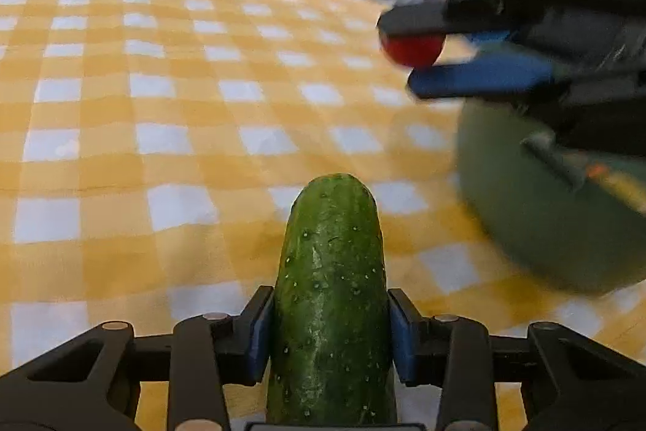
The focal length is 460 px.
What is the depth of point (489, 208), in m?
0.249
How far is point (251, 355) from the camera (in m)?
0.099
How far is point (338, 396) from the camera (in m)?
0.106
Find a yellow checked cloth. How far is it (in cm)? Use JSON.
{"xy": [61, 154], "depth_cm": 20.7}
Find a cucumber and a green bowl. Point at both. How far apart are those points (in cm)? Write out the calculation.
Cucumber: at (331, 326), depth ≈ 11.8 cm
Green bowl: at (563, 226), depth ≈ 20.9 cm
Offset across the image ≈ 11.6 cm
Depth offset = 20.9 − 11.8 = 9.1 cm
Total distance = √(offset across the image² + depth offset²) = √(11.6² + 9.1²) = 14.7 cm
